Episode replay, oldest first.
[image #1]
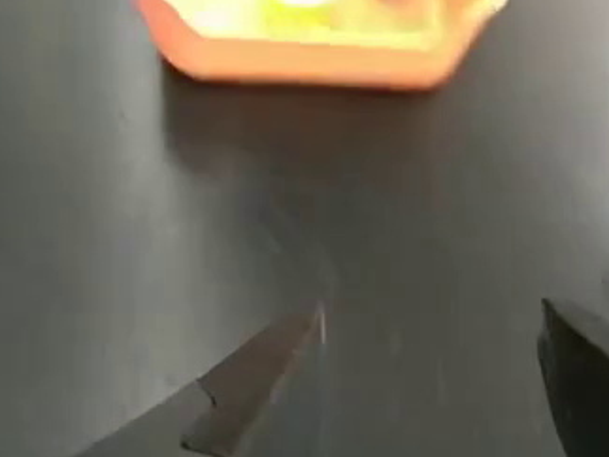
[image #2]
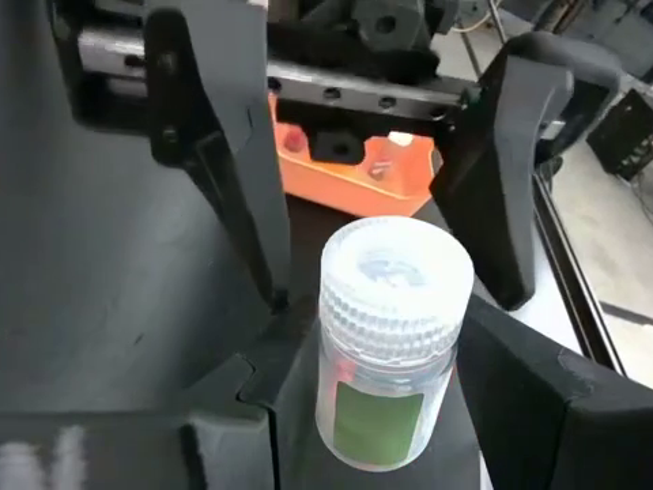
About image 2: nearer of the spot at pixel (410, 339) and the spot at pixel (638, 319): The spot at pixel (410, 339)
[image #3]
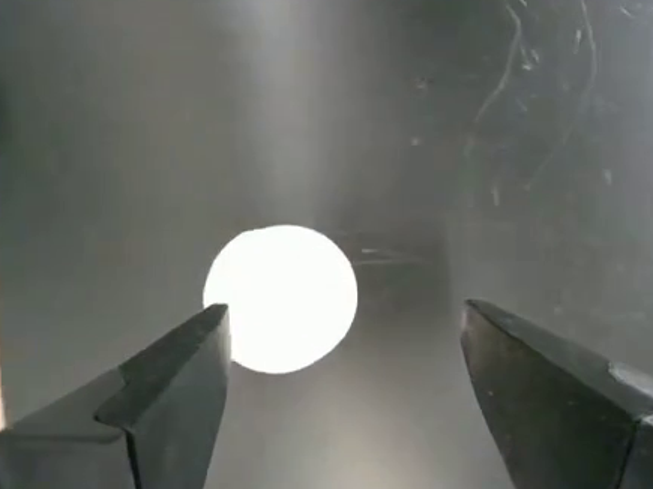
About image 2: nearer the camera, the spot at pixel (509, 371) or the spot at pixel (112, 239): The spot at pixel (509, 371)
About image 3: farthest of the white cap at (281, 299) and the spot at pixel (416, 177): The spot at pixel (416, 177)
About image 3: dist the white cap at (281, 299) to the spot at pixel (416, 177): 99 millimeters
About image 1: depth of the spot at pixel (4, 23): 376 millimeters
